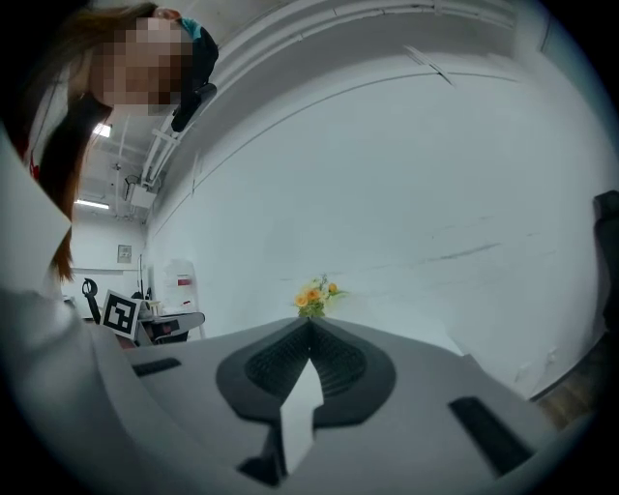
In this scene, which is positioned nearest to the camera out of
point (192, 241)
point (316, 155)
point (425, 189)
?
point (425, 189)

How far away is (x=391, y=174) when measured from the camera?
45.4 centimetres

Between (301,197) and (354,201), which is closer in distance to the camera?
(354,201)

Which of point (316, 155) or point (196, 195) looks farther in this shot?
point (196, 195)

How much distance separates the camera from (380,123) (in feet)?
1.51

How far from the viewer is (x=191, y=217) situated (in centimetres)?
105.5

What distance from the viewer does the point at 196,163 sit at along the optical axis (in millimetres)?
1129

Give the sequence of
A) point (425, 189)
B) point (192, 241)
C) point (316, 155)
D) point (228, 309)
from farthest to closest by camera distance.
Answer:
point (192, 241) → point (228, 309) → point (316, 155) → point (425, 189)

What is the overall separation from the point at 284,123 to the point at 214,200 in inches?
27.12

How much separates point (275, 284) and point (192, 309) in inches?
34.74

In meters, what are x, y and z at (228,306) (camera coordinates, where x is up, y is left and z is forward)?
(-0.365, 0.497, 0.779)

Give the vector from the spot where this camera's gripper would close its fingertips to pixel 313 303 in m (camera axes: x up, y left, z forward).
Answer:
(-0.132, -0.016, 0.354)

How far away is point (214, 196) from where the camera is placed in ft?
2.96

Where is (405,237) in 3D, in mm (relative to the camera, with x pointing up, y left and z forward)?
(31, -314, 436)

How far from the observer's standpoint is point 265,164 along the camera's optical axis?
70.2cm

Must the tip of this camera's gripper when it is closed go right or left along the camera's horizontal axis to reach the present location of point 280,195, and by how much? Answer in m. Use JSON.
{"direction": "left", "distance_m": 0.132}

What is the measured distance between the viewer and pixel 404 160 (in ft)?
1.41

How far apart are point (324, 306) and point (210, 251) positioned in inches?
33.00

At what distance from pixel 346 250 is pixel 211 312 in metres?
1.01

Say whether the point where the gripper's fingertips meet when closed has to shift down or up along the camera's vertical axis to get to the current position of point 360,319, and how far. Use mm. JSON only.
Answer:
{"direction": "down", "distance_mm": 214}

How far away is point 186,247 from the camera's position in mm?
1080

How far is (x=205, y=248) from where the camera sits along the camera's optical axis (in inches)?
36.06

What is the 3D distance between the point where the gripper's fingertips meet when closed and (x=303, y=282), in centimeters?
48.7

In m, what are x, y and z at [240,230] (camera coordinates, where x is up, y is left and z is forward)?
(0.088, 0.388, 0.755)

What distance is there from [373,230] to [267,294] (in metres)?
0.54

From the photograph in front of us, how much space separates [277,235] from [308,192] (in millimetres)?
231
